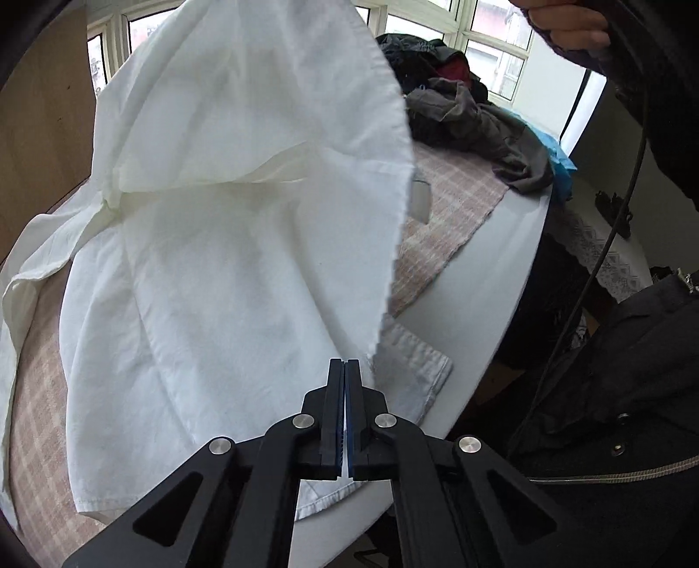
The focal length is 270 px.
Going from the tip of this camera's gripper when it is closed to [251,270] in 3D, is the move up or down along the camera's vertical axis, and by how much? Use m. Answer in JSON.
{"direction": "up", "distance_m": 0.054}

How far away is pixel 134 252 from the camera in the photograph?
195 millimetres

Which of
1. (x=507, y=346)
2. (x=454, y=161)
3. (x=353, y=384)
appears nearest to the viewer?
(x=353, y=384)

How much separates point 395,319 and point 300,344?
6.9 centimetres

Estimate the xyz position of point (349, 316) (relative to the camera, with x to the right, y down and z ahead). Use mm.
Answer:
(3, 13, 170)

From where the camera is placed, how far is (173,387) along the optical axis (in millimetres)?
141

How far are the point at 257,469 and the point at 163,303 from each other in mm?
170

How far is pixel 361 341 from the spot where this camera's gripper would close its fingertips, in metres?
0.035

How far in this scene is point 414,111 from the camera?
1.053ft

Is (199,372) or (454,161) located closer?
(199,372)

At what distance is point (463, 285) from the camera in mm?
211

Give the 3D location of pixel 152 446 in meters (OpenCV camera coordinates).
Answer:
(-0.122, 0.096, 0.117)

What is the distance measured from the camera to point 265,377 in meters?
0.154

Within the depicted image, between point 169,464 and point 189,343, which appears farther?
point 189,343

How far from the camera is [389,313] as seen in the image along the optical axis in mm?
189

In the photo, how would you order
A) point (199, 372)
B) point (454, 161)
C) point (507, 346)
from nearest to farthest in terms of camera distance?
point (199, 372)
point (454, 161)
point (507, 346)

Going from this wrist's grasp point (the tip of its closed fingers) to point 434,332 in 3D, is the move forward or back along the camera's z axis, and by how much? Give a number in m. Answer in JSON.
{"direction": "forward", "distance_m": 0.054}

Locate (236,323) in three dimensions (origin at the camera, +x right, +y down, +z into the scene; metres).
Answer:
(-0.073, 0.018, 0.169)

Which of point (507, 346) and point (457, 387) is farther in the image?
point (507, 346)

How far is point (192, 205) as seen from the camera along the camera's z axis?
0.741 feet

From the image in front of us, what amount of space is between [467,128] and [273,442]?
17.24 inches

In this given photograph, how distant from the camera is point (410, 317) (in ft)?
0.620

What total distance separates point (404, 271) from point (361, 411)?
149 mm

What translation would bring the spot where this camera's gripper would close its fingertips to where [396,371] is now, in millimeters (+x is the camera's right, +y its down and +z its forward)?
(33, 13, 33)

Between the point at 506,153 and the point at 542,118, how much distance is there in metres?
1.373

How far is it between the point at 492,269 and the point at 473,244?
1.27 inches

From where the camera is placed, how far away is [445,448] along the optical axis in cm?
6.7
